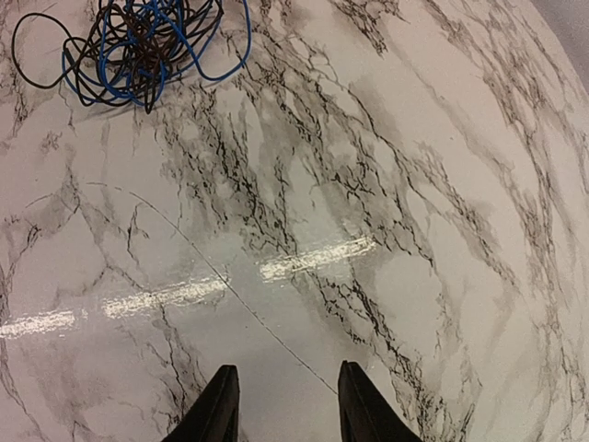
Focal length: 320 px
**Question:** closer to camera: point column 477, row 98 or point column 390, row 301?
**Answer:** Point column 390, row 301

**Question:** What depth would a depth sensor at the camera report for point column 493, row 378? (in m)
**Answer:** 0.168 m

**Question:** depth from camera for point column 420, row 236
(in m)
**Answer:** 0.180 m

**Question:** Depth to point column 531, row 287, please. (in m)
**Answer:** 0.185 m

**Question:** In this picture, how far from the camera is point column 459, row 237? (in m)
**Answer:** 0.184 m

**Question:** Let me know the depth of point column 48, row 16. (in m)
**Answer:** 0.181 m

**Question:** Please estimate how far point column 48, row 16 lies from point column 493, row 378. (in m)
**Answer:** 0.452 m

